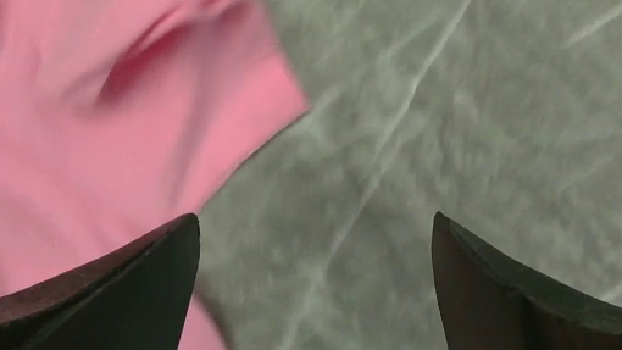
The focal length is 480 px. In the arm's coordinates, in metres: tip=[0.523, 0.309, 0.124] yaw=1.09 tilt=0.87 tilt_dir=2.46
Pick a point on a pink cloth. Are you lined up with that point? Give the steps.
Pink cloth: at (105, 84)
Where the gripper would land if lowered straight down: (279, 197)
Offset right in the picture ≈ -0.080 m
Offset up in the picture ≈ 0.054 m
Picture right, in the arm's axes = (cos(yaw), sin(yaw)) = (cos(1.09), sin(1.09)) = (0.462, 0.887)
Picture up, in the arm's axes = (-sin(yaw), cos(yaw)) = (-0.887, 0.462)
Move = offset right × picture right + offset up × picture up = -0.080 × (0.462, 0.887) + 0.054 × (-0.887, 0.462) = (-0.085, -0.046) m
Target = tip + move = (0.523, 0.309) + (-0.085, -0.046) = (0.438, 0.263) m
Distance to move = √((-0.085)² + (-0.046)²) = 0.097 m
Lined up (within 0.02 m)? 0.097 ≥ 0.02, so no
